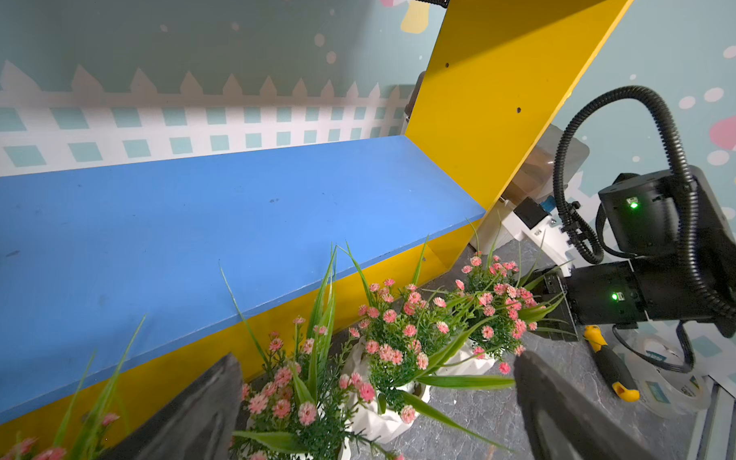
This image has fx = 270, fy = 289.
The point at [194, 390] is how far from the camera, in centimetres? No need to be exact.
roughly 8 cm
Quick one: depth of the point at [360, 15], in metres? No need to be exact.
roughly 0.49 m
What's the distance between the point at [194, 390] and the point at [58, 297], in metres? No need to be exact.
roughly 0.20 m
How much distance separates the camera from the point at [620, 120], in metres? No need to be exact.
roughly 0.48 m
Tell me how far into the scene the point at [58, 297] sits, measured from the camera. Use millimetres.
roughly 191 mm
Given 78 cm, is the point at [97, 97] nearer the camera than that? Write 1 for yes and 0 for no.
1
